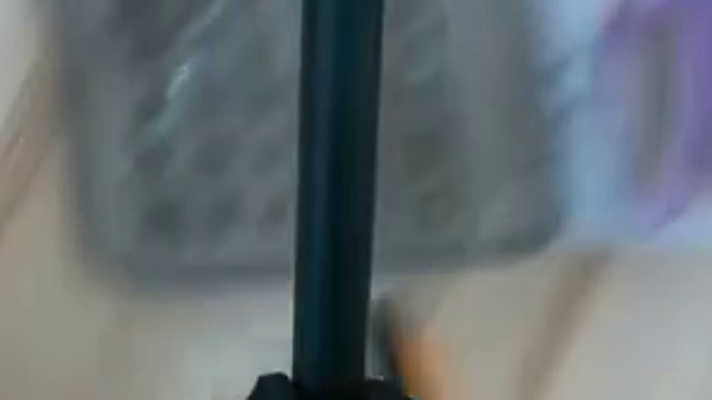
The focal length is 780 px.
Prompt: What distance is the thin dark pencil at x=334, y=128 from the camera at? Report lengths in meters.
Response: 0.091 m

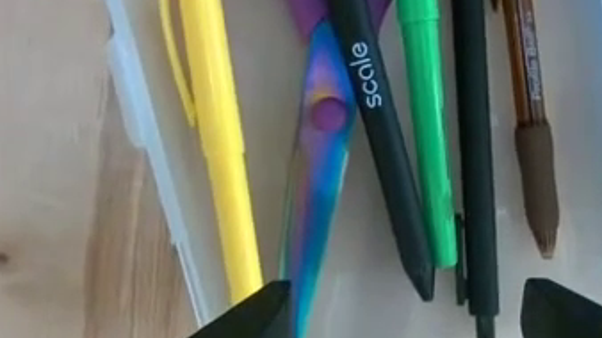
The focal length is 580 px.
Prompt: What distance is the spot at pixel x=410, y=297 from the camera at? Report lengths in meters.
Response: 0.186 m

